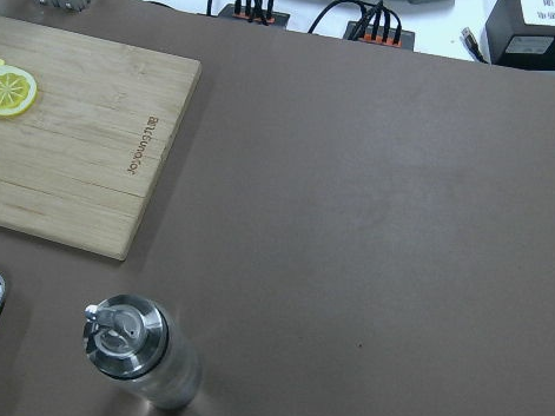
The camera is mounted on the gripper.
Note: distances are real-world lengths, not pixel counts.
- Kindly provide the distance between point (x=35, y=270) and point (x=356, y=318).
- Around 311 mm, point to point.
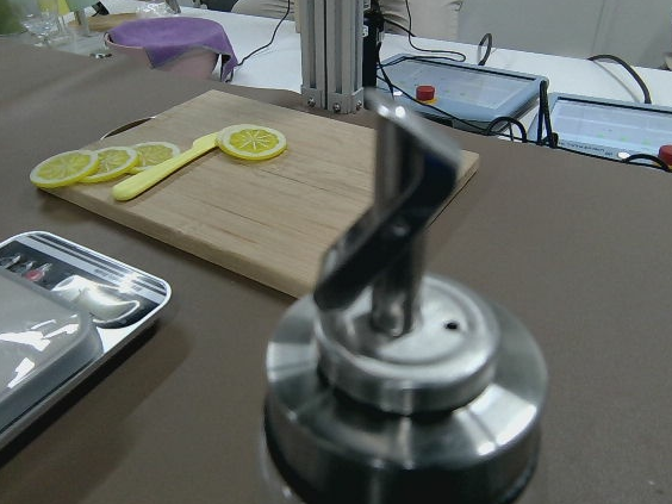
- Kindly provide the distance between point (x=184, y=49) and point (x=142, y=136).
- Around 421 mm, point to point.
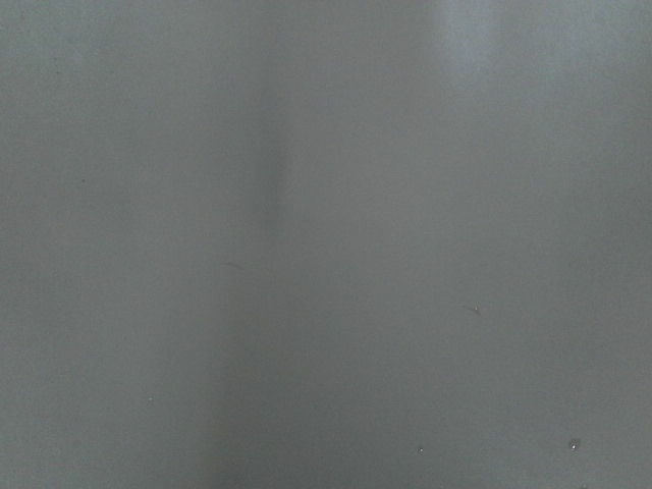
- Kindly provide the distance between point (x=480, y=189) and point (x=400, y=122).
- Around 73 mm, point to point.
